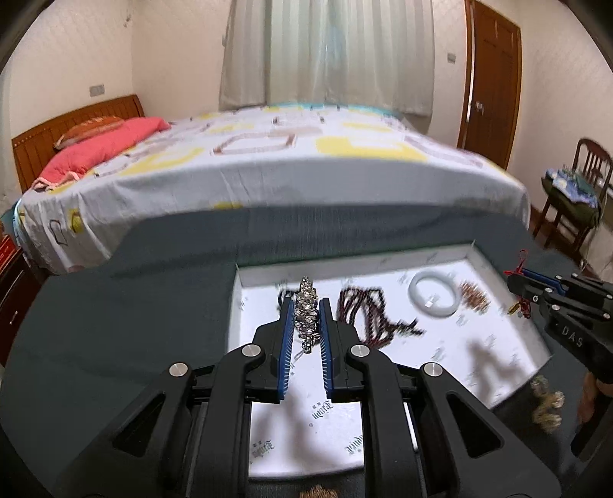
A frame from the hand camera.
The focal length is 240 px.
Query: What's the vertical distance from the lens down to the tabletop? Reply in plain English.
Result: It's 19.4 centimeters up.
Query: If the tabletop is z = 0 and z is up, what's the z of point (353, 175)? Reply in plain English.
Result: Its height is 5.3 centimeters.
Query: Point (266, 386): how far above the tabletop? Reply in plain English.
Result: It's 12.6 centimeters up.
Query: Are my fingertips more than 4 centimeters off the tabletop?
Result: Yes.
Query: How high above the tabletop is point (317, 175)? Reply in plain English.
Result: It's 5.1 centimeters up.
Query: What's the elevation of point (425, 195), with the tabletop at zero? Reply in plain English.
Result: Its height is 2.3 centimeters.
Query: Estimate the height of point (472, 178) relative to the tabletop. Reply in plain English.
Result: It's 7.3 centimeters up.
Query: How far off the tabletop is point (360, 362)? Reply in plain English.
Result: It's 12.5 centimeters up.
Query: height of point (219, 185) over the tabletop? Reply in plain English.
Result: Its height is 4.0 centimeters.
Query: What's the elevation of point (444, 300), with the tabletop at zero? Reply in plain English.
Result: It's 0.0 centimeters up.
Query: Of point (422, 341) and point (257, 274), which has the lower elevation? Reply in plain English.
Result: It's point (422, 341).
